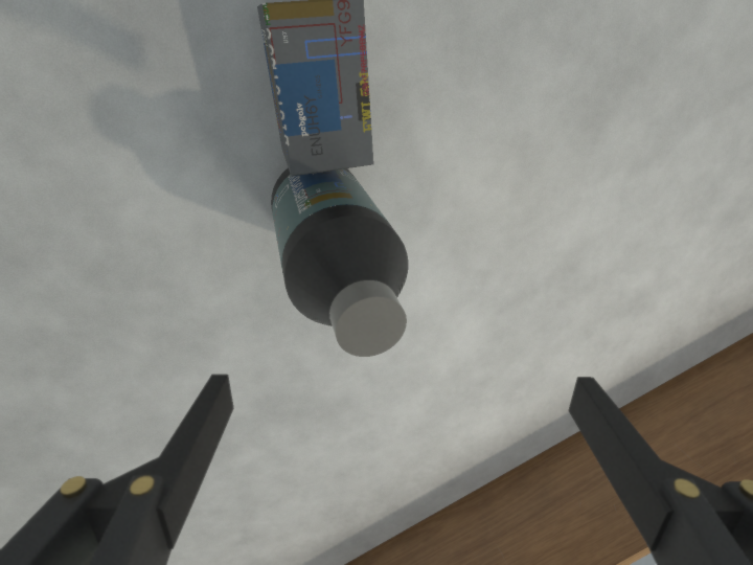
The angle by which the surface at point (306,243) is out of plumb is 32°.
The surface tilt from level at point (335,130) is 0°.
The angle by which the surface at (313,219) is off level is 90°.
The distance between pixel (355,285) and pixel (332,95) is 97 mm.
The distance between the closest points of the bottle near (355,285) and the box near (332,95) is 8 mm.
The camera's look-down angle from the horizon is 55°.
